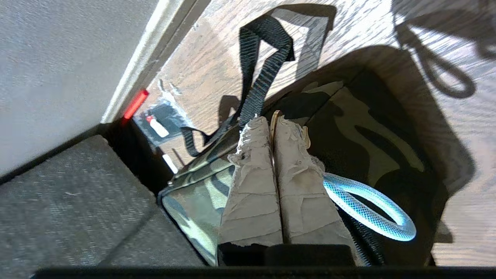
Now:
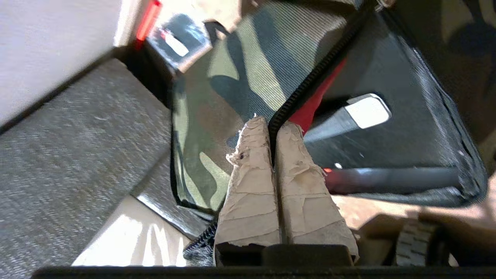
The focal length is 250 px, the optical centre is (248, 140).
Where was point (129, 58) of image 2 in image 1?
[111, 135]
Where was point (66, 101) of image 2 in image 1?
[38, 175]
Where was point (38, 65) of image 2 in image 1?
[17, 146]
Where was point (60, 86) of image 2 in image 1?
[37, 159]
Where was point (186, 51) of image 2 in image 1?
[167, 133]
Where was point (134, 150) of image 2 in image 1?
[99, 228]
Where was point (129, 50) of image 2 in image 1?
[113, 128]
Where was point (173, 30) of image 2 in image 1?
[157, 115]
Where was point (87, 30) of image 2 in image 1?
[74, 115]
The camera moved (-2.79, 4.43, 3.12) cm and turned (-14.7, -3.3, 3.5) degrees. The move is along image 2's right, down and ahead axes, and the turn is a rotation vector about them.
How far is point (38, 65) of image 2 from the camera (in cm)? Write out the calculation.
Match in image 1: (17, 146)
Lens distortion: small
With the camera's turn undone = (17, 146) rotated by (14.7, 3.3, -3.5) degrees = (37, 96)
Shift in y = 96 − 65 = 31 px
Pixels from centre = 96 − 140 = -44 px
Depth = (focal length × move down − pixels from centre × move ahead) ÷ shift = (250 × 4.43 − (-44) × 3.12) ÷ 31 = (1107.5 − (-137.28)) ÷ 31 = 1244.78 ÷ 31 = 40.2 cm
